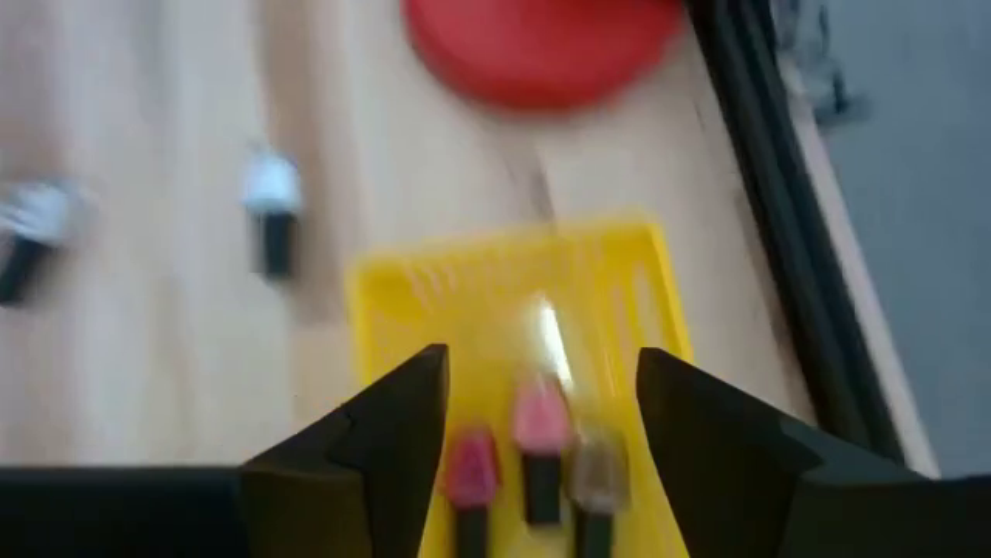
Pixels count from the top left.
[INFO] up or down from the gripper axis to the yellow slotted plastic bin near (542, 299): Down.
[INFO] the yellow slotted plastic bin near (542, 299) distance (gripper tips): 117 mm.
